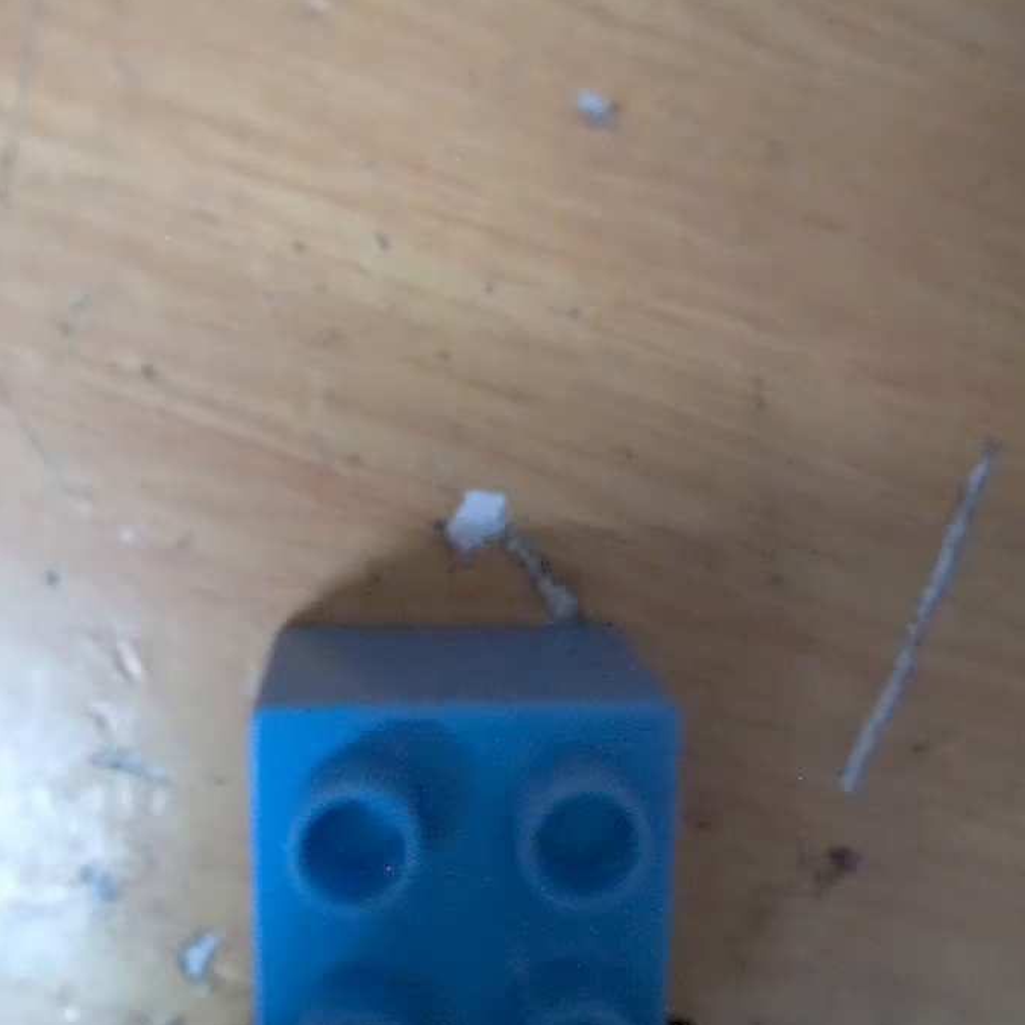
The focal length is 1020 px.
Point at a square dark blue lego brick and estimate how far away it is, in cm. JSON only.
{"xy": [463, 755], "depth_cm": 7.1}
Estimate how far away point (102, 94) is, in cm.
8.1
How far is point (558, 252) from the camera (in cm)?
8.5
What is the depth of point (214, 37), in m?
0.08
